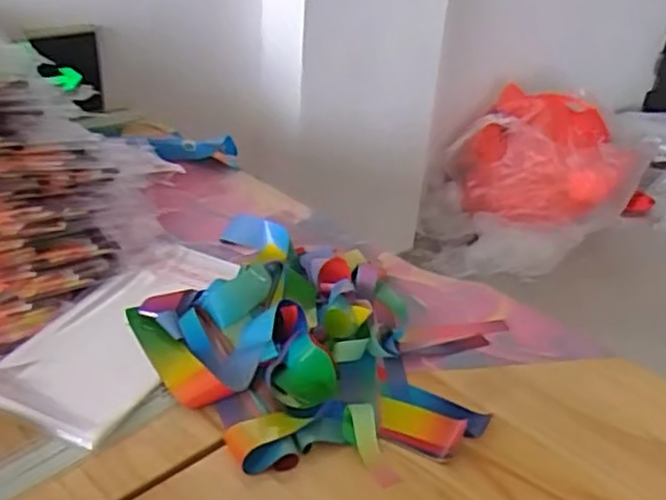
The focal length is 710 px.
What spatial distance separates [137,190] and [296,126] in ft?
3.499

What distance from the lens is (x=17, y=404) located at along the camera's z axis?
2.121 ft

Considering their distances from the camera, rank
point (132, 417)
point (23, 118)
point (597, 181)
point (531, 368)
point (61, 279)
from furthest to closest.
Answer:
point (597, 181)
point (23, 118)
point (61, 279)
point (531, 368)
point (132, 417)

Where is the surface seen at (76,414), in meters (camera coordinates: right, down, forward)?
(-0.231, 0.148, 0.634)

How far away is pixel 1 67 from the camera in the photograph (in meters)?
1.108

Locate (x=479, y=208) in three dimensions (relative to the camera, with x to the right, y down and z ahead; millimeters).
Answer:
(435, -125, 2112)

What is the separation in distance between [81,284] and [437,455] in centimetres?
46.6

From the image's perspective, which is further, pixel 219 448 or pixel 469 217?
pixel 469 217

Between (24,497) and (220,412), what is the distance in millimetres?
178

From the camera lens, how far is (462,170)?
2.307 m

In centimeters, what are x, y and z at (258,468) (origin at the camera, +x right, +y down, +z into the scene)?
(-6.4, 18.6, 60.1)

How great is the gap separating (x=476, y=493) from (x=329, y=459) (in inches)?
4.99

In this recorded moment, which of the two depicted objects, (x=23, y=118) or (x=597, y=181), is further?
(x=597, y=181)

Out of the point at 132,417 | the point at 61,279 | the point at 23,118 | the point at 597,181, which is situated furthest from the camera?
the point at 597,181

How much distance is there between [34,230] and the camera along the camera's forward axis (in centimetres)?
86.8

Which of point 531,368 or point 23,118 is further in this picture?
point 23,118

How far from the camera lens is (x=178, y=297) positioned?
2.622 ft

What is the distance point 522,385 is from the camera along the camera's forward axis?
70.5cm

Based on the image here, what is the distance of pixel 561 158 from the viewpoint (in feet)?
6.593

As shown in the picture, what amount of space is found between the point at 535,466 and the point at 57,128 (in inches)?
31.17

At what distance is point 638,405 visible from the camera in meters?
0.671

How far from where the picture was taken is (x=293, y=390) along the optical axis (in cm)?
68.7

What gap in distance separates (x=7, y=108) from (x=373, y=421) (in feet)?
2.355
